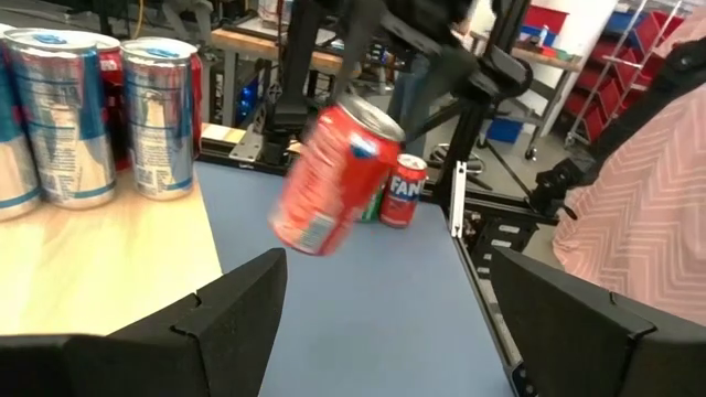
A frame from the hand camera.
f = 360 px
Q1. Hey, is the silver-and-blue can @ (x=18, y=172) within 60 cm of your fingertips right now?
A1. yes

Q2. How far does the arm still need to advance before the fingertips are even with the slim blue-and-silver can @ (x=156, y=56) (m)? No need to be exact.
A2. That'd be 0.19 m.

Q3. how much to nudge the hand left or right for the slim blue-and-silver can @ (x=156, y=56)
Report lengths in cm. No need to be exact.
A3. My estimate is 16 cm left.

